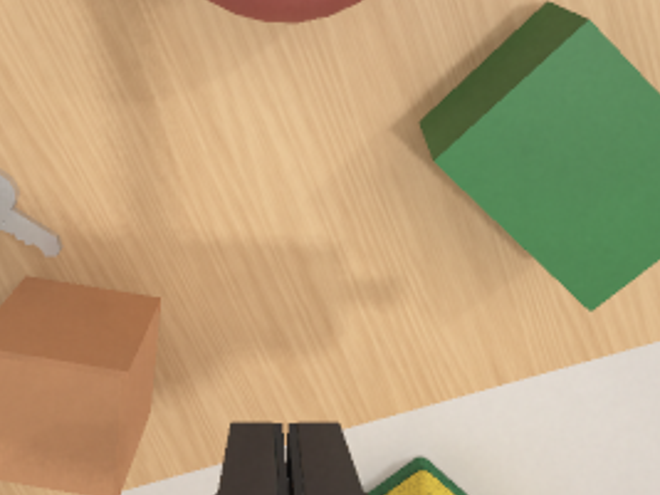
[request] How far is the spot at pixel (63, 102) from where the picture was taken? Tell me briefly.
[reply] The spot at pixel (63, 102) sits about 221 mm away.
[request] So how far away from us is the cube at (63, 387) in this picture? Tell me briefly.
[reply] Around 208 mm.
[request] Where along the depth axis is the spot at pixel (532, 417), counting from the camera? Tell me briefly.
[reply] Close to 266 mm.
[request] Work out how far the spot at pixel (530, 293) is from the camera's viewpoint. Tell me briefly.
[reply] The camera is 246 mm from the spot at pixel (530, 293).
[request] What distance is there between the cube at (63, 387) and the block at (577, 154)? Tell me briefly.
[reply] Somewhere around 147 mm.
[request] the block at (577, 154) further than 300 mm from cam
[reply] no
[request] What is the depth value of the spot at pixel (6, 228)? Tell me briefly.
[reply] 235 mm from the camera.
